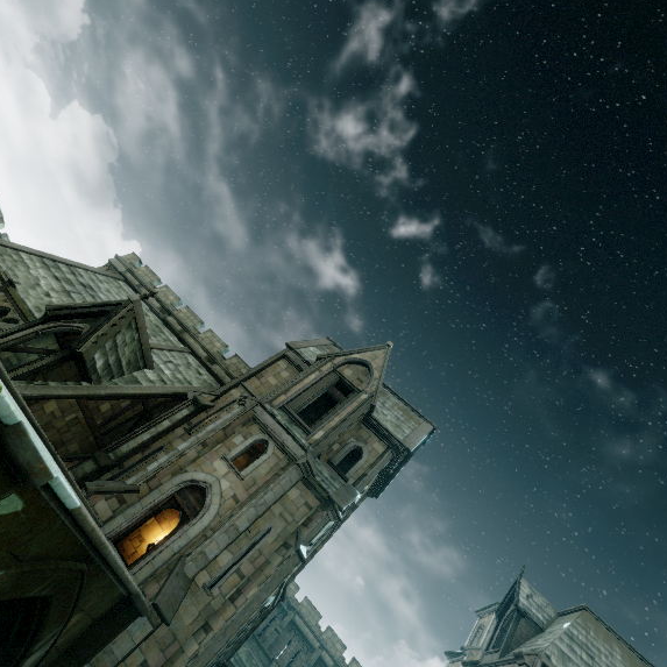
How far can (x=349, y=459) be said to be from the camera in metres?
26.0

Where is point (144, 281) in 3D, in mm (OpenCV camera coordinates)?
(-14797, -4089, 28923)

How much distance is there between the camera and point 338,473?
1932cm

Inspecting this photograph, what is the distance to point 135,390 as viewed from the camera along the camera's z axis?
57.6 feet

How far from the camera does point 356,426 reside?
70.7ft

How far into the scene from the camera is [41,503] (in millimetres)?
5923

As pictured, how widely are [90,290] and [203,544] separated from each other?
708 inches

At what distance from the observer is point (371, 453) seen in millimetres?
20590

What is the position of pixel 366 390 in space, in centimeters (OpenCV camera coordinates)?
(182, 319, 2089)

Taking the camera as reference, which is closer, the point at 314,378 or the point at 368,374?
the point at 314,378

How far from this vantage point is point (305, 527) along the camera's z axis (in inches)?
619

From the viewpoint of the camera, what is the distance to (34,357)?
1626cm

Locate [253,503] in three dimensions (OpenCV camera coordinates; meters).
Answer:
(-3.30, 7.00, 15.49)

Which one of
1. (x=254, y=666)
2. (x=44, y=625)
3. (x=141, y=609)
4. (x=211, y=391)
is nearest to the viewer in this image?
(x=44, y=625)

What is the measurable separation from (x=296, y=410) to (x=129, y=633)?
10.6m

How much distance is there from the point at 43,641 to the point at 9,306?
15515 millimetres

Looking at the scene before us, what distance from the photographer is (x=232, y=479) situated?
16318 mm

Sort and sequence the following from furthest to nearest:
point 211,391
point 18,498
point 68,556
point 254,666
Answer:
point 254,666
point 211,391
point 68,556
point 18,498

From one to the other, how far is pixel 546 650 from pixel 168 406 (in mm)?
23912

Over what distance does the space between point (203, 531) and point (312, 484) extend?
191 inches

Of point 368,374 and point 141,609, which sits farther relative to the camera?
point 368,374

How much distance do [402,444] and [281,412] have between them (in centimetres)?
697

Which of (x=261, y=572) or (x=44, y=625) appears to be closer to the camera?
(x=44, y=625)
